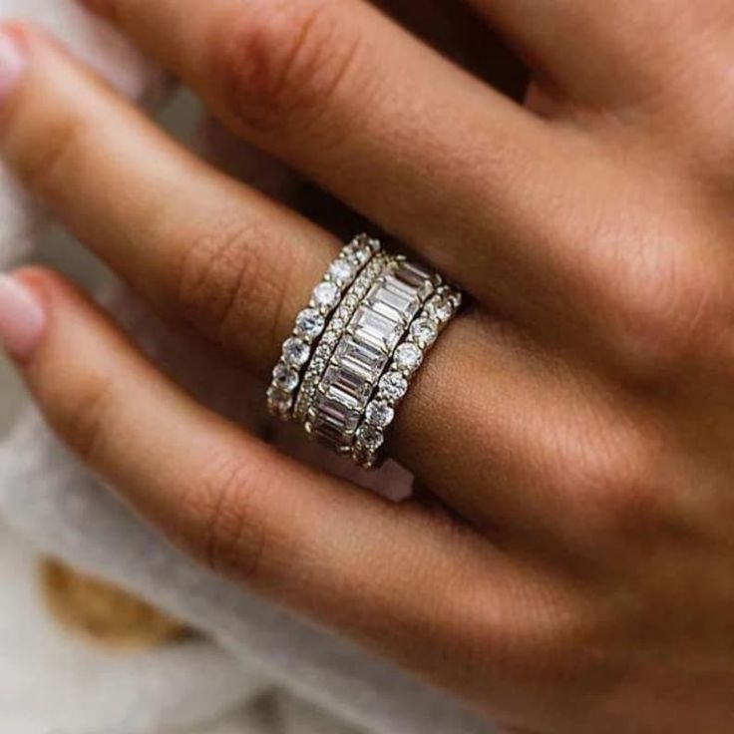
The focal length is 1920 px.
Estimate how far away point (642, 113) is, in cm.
18.3
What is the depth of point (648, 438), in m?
0.186
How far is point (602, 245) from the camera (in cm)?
18.2
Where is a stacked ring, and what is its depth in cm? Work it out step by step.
Location: (359, 348)
Opposite edges: (315, 438), (405, 258)
Apparent span = sqrt((405 - 315)^2 + (438 - 258)^2) = 201 px
Physical span ≈ 1.9 cm
Distance from the camera = focal length * physical span / apparent span = 1920 * 1.9 / 201 = 18.1 cm
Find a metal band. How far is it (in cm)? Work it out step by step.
Location: (315, 322)
Opposite edges: (269, 410), (363, 234)
Apparent span = sqrt((363 - 269)^2 + (410 - 234)^2) = 200 px
Physical span ≈ 1.9 cm
Distance from the camera = focal length * physical span / apparent span = 1920 * 1.9 / 200 = 18.2 cm
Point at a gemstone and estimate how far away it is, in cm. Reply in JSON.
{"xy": [361, 357], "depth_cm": 18.2}
